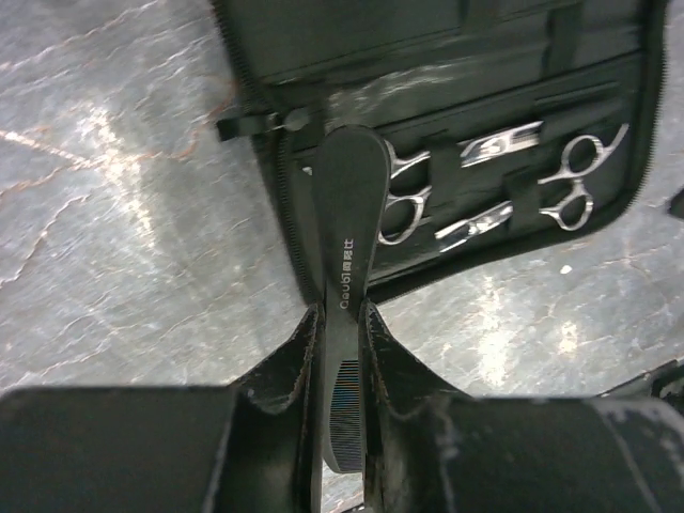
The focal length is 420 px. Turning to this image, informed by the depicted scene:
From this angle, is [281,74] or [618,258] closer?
[281,74]

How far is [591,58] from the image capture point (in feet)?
0.701

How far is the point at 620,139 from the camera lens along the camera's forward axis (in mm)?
238

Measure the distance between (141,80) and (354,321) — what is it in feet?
0.410

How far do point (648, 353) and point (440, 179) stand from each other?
0.975 ft

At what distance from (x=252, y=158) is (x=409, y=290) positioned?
0.348 feet

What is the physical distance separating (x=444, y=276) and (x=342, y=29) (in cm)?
13.5

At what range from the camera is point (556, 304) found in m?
0.298

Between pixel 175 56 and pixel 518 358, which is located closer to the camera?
pixel 175 56

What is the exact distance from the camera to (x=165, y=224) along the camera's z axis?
7.47 inches

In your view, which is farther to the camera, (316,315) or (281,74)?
(281,74)

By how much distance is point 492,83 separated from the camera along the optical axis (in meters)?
0.202

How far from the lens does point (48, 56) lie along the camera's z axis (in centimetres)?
15.1

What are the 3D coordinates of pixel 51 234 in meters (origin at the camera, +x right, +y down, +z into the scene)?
(-0.126, -0.010, 0.177)

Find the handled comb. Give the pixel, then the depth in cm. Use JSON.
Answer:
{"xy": [351, 214], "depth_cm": 11.9}

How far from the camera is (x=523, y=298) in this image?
0.935ft

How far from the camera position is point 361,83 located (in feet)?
0.593

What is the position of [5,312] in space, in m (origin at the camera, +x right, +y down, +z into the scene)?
(-0.152, 0.024, 0.184)
